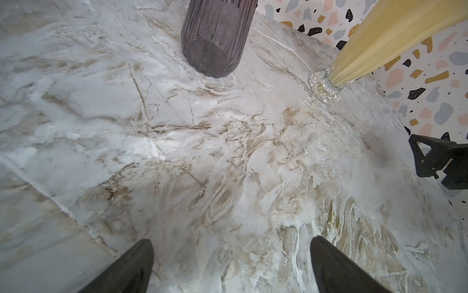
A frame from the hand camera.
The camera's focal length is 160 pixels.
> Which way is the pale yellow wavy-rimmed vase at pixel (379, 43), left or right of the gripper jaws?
Right.
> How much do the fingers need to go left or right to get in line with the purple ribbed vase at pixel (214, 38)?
Left by 2.3 centimetres.
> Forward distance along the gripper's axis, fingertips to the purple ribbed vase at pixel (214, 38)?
21.0 centimetres.
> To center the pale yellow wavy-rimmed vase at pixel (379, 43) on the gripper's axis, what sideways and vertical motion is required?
Right by 25.3 centimetres / up by 11.7 centimetres.
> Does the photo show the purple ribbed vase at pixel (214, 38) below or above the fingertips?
Above.
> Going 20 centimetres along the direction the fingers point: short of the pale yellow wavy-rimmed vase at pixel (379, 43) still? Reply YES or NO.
YES.
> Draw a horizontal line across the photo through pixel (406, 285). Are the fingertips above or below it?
Above.
